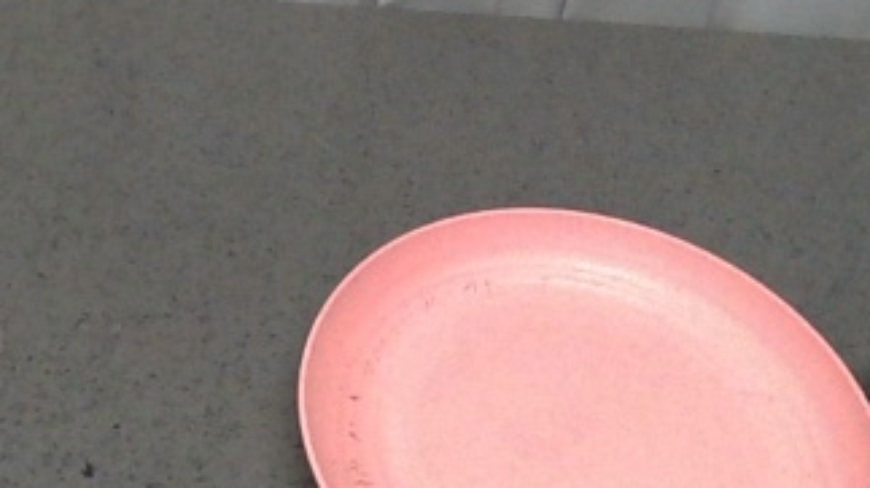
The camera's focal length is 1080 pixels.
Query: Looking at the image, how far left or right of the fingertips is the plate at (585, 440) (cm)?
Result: right by 9.0
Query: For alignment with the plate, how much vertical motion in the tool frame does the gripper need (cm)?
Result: down by 26.3
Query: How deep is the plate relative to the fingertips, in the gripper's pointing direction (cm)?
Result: 22.4
